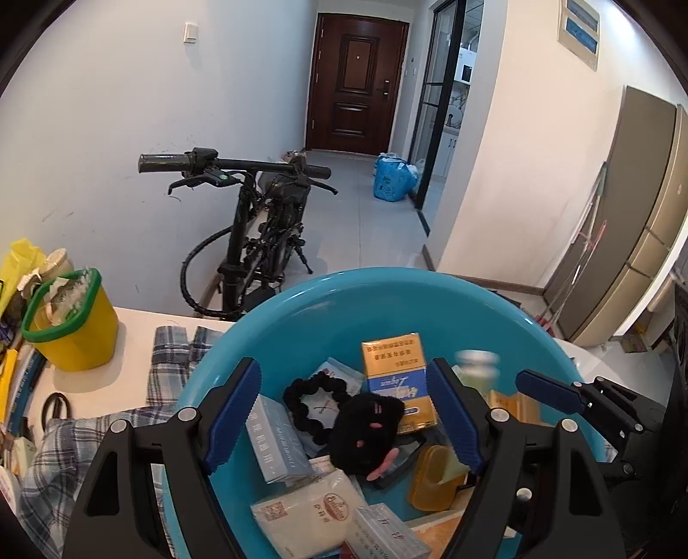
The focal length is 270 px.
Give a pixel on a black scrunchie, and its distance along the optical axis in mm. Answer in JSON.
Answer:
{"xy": [317, 383], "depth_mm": 209}

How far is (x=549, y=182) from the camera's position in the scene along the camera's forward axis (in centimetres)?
103.8

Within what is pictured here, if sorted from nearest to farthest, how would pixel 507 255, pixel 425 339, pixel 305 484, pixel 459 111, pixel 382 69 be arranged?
1. pixel 305 484
2. pixel 425 339
3. pixel 507 255
4. pixel 459 111
5. pixel 382 69

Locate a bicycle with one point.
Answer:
[258, 215]

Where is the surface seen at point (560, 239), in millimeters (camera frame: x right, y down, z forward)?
(1408, -331, 1268)

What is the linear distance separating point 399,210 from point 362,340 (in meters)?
2.186

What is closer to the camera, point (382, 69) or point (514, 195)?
point (514, 195)

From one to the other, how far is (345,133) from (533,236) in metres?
2.924

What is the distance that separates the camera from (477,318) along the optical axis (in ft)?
0.778

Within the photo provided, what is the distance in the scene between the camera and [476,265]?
1484 millimetres

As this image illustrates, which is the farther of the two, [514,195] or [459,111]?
[459,111]

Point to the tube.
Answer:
(475, 366)

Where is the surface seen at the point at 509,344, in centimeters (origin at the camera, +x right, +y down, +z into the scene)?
(16.6, 5.4, 22.3)

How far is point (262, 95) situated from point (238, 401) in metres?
1.955

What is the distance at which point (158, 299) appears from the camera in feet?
2.583

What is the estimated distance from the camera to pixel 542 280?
1514 millimetres

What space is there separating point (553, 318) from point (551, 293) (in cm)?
36.1

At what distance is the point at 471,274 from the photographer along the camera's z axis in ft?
5.037

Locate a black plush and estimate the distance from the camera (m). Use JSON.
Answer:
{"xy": [366, 434], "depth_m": 0.160}

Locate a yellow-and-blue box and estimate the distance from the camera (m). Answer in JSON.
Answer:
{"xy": [398, 379], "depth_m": 0.217}

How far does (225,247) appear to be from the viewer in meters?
1.393

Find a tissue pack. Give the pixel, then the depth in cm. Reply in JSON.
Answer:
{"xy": [310, 512], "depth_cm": 12.9}

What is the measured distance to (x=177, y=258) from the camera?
893 mm
